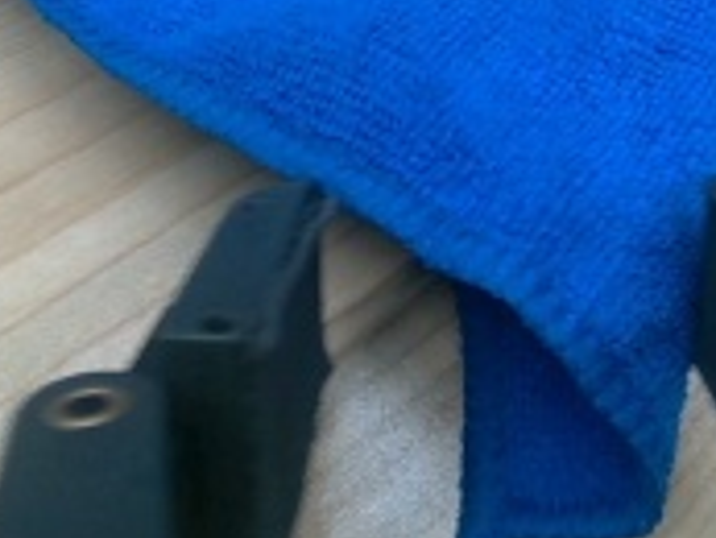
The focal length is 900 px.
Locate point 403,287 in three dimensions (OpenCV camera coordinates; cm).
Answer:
(0.7, 0.2, 12.6)

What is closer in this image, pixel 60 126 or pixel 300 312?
pixel 300 312

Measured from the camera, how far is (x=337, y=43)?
0.12 meters

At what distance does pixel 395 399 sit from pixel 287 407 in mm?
43

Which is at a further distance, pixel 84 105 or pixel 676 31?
pixel 84 105

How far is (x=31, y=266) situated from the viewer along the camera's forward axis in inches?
5.05

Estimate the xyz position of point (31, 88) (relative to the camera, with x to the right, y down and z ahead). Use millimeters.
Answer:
(-50, -28, 141)

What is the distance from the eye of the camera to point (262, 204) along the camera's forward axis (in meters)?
0.09

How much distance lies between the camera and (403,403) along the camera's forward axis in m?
0.12

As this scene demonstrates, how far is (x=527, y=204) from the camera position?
0.316 ft

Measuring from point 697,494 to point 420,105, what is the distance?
0.06 meters

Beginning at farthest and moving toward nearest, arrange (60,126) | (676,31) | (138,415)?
1. (60,126)
2. (676,31)
3. (138,415)

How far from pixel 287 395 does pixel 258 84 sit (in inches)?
1.76

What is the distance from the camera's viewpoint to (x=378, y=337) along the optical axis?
12.3 cm

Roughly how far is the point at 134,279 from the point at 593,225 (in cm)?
6.5

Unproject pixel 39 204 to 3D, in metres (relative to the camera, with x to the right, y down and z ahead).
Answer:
(-0.046, -0.009, 0.132)

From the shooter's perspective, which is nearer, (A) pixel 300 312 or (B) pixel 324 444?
(A) pixel 300 312

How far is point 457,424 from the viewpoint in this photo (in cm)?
11.7

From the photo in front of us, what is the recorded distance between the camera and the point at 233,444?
0.07 m

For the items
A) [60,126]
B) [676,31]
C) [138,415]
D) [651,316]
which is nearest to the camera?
[138,415]

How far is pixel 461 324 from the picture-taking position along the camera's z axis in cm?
12.2

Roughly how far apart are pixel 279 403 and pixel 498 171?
0.127ft

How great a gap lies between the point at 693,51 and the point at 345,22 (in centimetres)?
4.6
